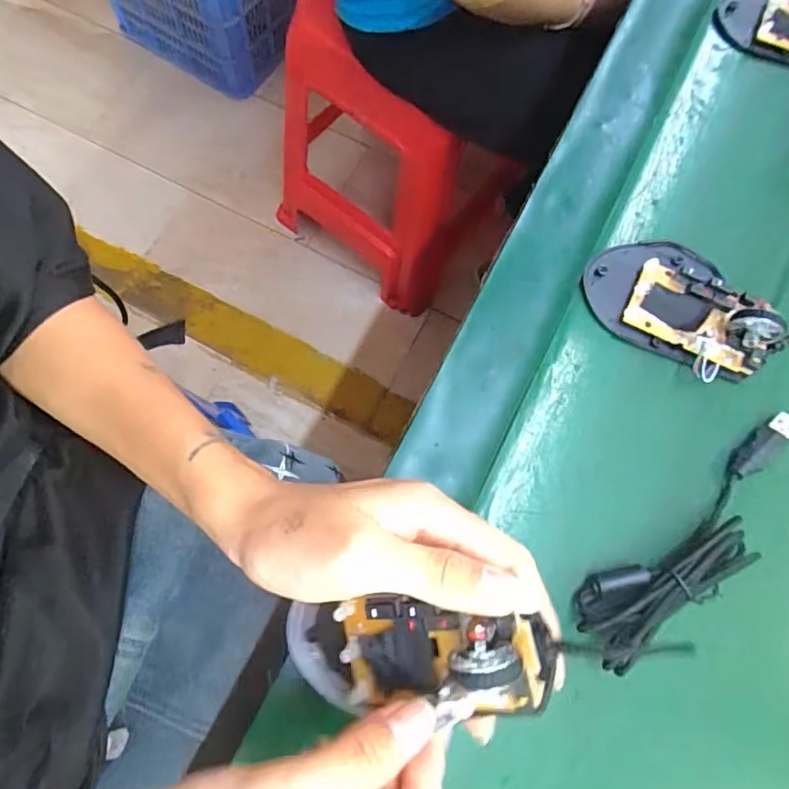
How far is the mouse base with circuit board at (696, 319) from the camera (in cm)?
31.3
